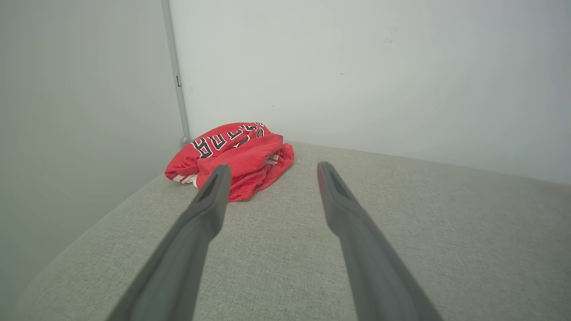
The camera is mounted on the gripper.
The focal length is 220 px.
Input: is the camera less than 8.9 inches away from the point at (122,33)
Output: No
Input: What's the depth to the point at (289,195)?
Output: 13.5 inches
Input: Which is farther away in this picture, the point at (286,132) or the point at (436,227)?
Output: The point at (286,132)
Input: Which is the more faraway one, the point at (103,117) or the point at (503,255)?
Output: The point at (103,117)
Input: how far between the point at (503,255) and the point at (436,227)
Output: 3.0 inches
Input: Where along the depth axis is the point at (403,175), counting from the camera?
Output: 16.2 inches
